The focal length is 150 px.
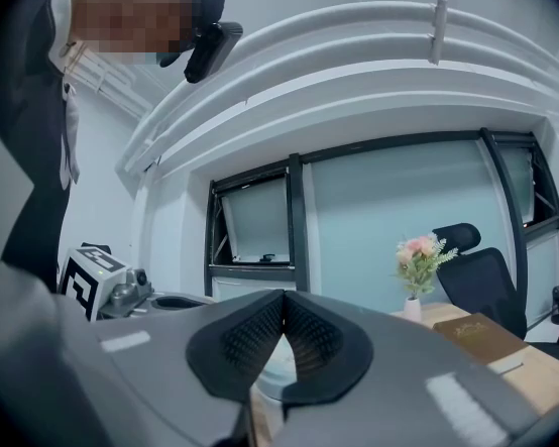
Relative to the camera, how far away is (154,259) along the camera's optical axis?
1.339 meters

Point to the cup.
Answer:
(273, 366)

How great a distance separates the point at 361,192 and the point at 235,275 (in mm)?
1189

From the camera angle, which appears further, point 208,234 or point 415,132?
point 208,234

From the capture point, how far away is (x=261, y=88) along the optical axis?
2.409 feet

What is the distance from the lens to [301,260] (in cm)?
97.7

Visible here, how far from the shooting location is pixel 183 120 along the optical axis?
36.26 inches

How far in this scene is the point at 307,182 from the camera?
3.756 feet

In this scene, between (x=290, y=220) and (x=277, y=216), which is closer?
(x=290, y=220)

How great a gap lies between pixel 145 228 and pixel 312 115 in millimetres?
1943

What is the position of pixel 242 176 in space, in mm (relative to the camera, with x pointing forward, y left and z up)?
(1362, 347, 442)

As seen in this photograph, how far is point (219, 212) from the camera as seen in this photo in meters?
1.514

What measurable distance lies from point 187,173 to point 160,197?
1.843 ft

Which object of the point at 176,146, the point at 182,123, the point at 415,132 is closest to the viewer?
the point at 415,132

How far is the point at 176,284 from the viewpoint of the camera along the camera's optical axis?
3.599 ft

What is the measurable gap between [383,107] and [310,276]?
1.185m

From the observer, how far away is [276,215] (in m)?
1.338

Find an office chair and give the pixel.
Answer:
(474, 264)

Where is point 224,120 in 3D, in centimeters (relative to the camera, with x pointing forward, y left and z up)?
(100.4, 43.4, 79.5)
